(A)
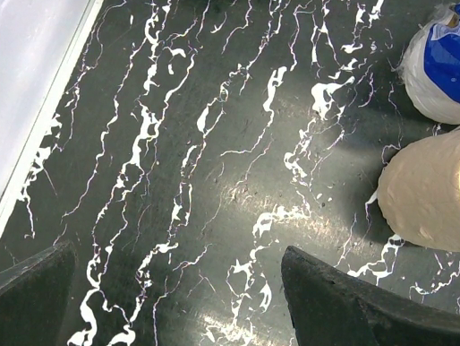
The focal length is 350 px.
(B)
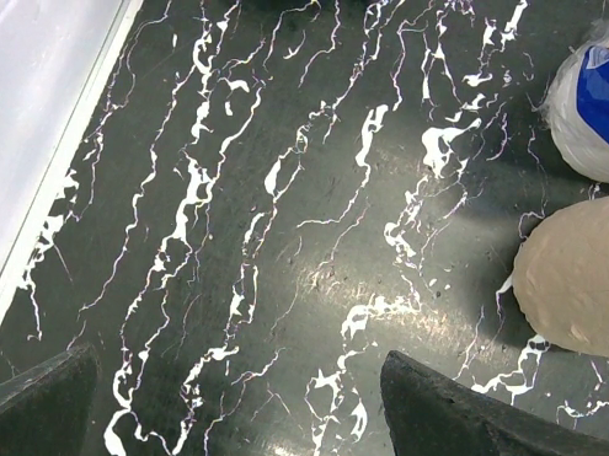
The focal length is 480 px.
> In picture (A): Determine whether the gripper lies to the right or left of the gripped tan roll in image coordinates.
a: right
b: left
b
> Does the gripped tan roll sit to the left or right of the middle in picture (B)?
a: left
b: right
b
